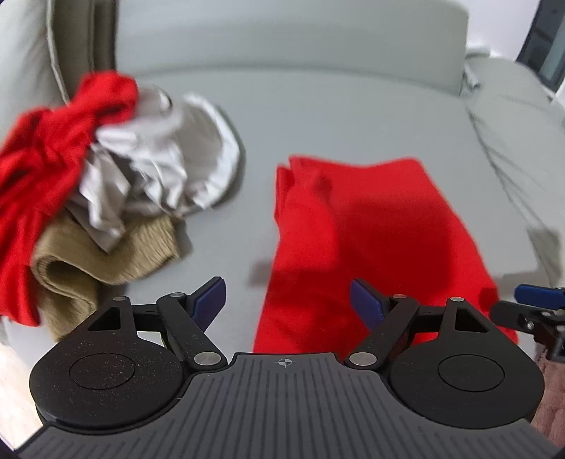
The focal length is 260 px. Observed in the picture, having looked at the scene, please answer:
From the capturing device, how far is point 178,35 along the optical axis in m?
0.44

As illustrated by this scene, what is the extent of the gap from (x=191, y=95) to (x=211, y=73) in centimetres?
15.8

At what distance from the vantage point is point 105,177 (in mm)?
193

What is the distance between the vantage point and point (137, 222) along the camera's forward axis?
228 millimetres

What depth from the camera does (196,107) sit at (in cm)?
33.2

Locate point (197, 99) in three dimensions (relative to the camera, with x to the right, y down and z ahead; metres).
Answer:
(-0.135, -0.182, 0.344)

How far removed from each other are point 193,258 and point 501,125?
1.958 feet

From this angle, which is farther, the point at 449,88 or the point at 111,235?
the point at 449,88

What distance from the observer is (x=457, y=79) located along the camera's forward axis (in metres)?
0.47

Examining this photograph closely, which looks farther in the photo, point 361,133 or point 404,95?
point 404,95

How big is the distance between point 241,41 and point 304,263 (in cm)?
50.3

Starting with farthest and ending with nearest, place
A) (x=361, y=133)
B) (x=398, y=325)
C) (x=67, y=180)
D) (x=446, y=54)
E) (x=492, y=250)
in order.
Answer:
(x=446, y=54) > (x=361, y=133) > (x=492, y=250) > (x=67, y=180) > (x=398, y=325)

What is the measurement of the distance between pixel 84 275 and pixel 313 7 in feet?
1.93

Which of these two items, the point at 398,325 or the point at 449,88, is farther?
the point at 449,88

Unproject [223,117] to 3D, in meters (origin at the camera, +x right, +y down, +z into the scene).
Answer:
(-0.092, -0.147, 0.342)

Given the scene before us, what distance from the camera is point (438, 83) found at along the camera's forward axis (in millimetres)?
487

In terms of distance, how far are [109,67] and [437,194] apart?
2.438 feet

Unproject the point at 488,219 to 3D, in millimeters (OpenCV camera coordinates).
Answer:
(277, -4, 289)

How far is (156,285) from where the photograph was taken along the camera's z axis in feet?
0.67

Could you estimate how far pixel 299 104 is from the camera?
39.6 cm

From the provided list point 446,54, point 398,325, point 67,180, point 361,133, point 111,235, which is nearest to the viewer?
point 398,325

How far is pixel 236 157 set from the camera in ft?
0.99

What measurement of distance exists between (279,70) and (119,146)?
0.38 metres
